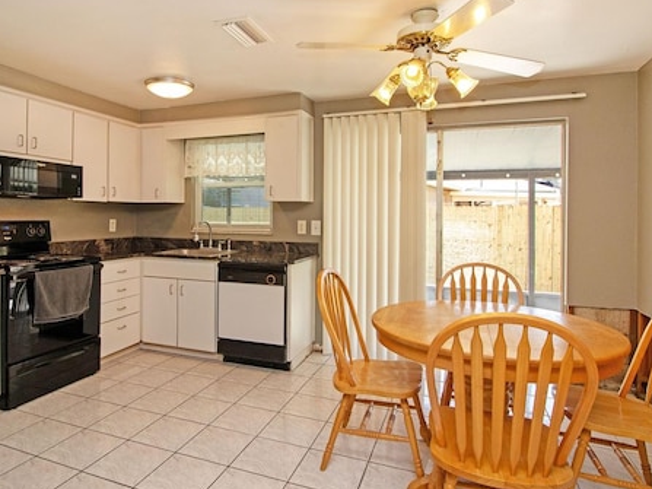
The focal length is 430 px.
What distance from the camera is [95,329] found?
319 cm

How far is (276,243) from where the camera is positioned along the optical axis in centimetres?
396

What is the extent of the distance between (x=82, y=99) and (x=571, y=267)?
4114 millimetres

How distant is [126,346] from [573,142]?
3861 mm

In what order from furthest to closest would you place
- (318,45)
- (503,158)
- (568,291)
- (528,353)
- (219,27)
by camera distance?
(503,158), (568,291), (219,27), (318,45), (528,353)

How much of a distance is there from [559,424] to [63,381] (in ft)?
9.79

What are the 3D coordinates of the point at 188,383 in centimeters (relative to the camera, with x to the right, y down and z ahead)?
(-101, 100, 312)

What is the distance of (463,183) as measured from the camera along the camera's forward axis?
19.4 feet

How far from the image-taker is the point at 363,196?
145 inches

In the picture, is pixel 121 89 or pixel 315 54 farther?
pixel 121 89

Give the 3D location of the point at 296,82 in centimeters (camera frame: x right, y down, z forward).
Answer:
(-24, -127, 330)

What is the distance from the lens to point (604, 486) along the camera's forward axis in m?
2.12

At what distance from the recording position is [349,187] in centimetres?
371

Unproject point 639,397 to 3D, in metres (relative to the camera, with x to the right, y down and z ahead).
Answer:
(2.05, 1.00, 3.08)

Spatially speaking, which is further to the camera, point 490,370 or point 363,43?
point 363,43

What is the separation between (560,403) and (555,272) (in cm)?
435

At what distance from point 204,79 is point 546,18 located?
7.43ft

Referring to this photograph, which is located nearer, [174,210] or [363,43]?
[363,43]

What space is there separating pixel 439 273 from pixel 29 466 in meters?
3.01

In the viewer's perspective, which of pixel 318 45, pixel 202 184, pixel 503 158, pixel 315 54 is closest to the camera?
pixel 318 45

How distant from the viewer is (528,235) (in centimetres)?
522

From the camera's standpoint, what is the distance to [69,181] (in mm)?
3132

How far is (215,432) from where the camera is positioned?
2.44 m
